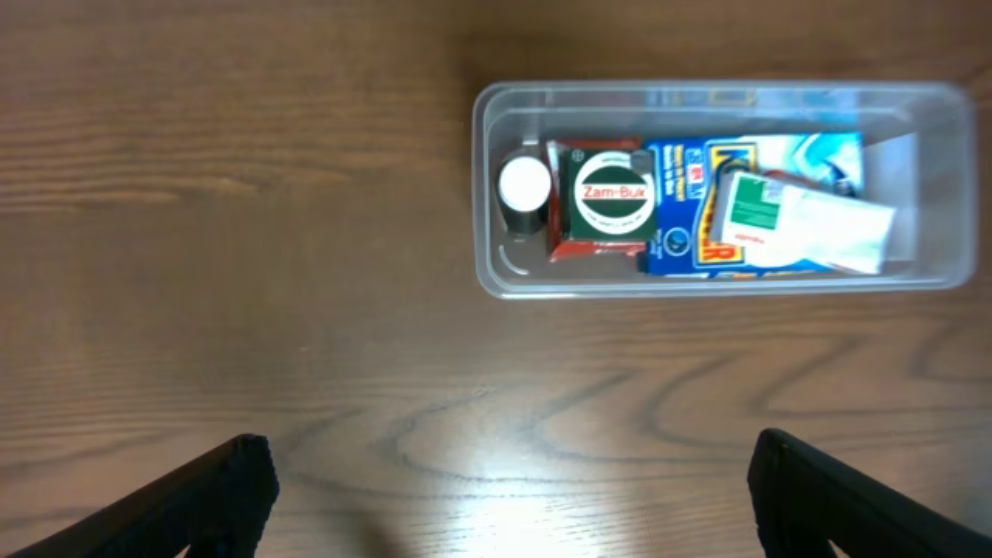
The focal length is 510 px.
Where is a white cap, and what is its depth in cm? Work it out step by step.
Pixel: (524, 175)
Edge pixels: (524, 157), (524, 211)
Apparent size = 211 − 157 = 54 px
Physical size ≈ 3.1 cm
Depth = focal length × physical size ÷ apparent size = 510 × 3.1 ÷ 54 = 29.3 cm
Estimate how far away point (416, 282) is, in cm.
40.0
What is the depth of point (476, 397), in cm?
40.3
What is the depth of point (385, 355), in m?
0.400
